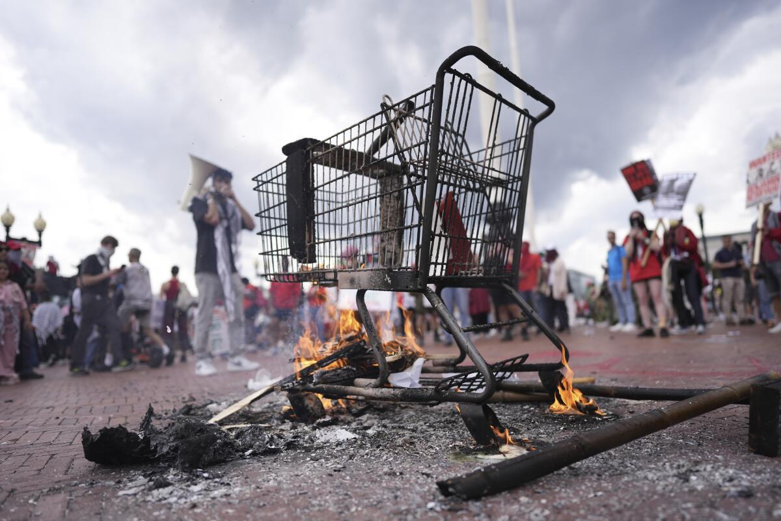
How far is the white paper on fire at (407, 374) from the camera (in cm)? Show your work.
Endpoints: (388, 380), (425, 359)
Actual size: about 27.2 cm
Size in the image = sqrt((425 - 388)^2 + (380 - 359)^2) = 43 px
Focal length: about 470 px
Depth = focal length * actual size / size in the image = 470 * 27.2 / 43 = 297.3 cm
